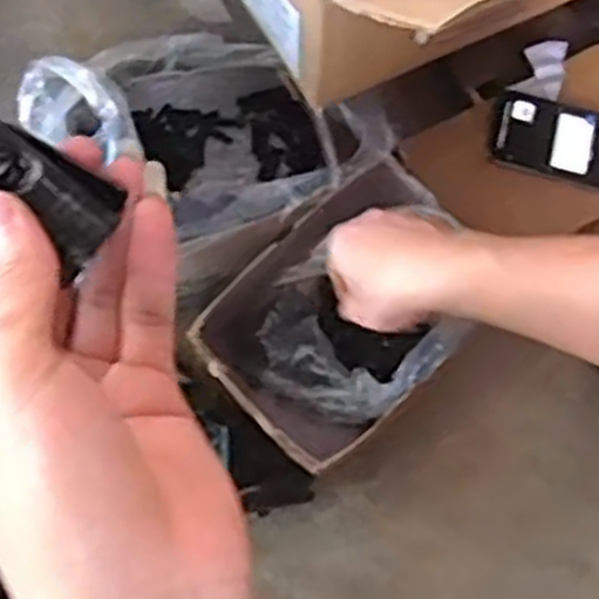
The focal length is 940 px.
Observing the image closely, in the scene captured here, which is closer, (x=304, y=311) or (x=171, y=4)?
(x=304, y=311)

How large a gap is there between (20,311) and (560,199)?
2.015 ft

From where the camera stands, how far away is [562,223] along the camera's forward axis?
0.80 meters

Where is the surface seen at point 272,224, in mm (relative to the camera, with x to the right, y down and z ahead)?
(-20, -57, 706)

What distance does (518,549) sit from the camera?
0.73 meters

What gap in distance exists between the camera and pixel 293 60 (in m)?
0.71

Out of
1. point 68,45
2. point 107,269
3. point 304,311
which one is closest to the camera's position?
point 107,269

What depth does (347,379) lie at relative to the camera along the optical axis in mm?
714

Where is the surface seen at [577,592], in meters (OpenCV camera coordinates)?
(0.207, 0.214, 0.728)

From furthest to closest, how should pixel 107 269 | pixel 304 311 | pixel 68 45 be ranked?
pixel 68 45 > pixel 304 311 > pixel 107 269

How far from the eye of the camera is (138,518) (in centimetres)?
25.5

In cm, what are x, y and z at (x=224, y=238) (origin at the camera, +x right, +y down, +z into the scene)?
(-5.6, -4.7, 70.8)

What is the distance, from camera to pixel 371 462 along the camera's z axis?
0.76 metres

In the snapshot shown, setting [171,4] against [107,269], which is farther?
[171,4]

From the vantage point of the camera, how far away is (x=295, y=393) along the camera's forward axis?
0.73 m

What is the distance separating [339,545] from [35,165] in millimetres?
509

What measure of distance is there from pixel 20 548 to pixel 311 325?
1.624ft

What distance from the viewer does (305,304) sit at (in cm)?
74.2

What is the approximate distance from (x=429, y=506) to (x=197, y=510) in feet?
1.66

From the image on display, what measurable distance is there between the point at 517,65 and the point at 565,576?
0.42m

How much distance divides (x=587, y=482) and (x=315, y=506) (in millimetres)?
211

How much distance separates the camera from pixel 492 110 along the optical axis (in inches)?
31.71
